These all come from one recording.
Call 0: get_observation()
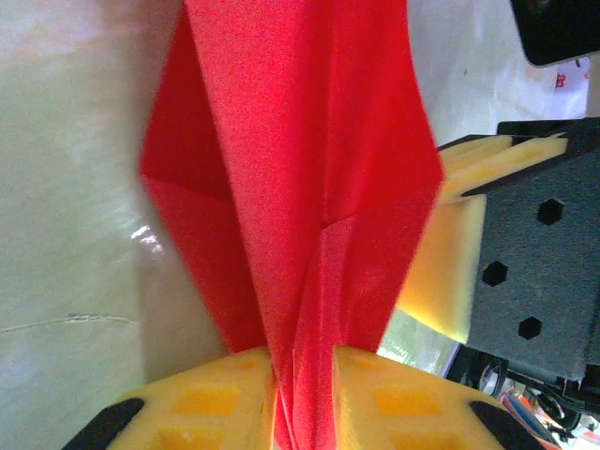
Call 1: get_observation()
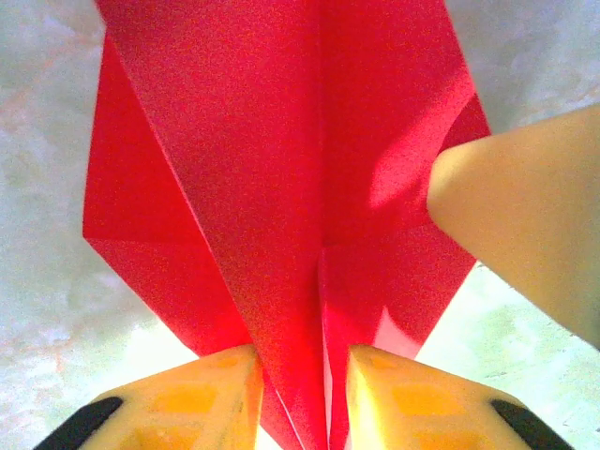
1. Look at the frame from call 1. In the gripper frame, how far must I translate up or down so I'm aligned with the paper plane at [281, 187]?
Offset is 3.8 centimetres up.
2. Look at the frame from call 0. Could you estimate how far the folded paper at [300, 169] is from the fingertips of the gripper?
Roughly 4.5 centimetres.
